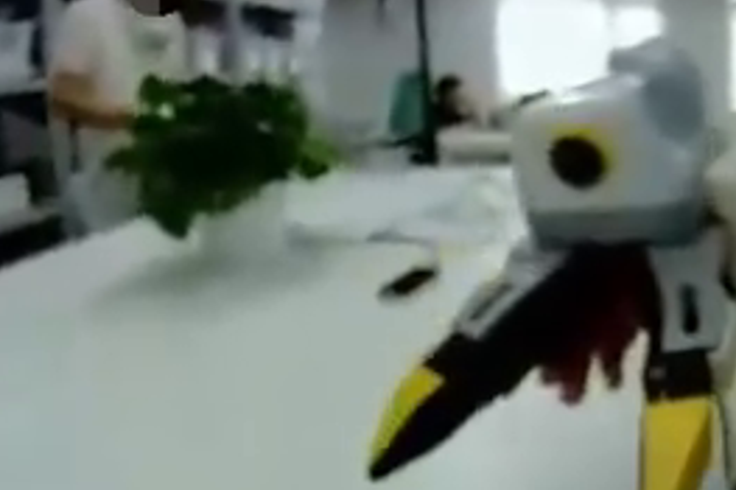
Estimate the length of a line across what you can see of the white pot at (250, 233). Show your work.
Real size ≈ 13.7 cm
Opposite edges: (206, 252), (287, 213)
Size in pixels = √((287 − 206)² + (252 − 213)²) = 90 px
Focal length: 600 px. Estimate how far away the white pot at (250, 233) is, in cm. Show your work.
Distance = focal length × real size / size in pixels = 600 × 13.7 / 90 = 91.3 cm
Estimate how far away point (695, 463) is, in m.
0.18
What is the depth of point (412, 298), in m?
0.71
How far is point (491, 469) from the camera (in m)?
0.37
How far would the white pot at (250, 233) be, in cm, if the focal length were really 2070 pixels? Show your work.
Distance = focal length × real size / size in pixels = 2070 × 13.7 / 90 = 315.1 cm
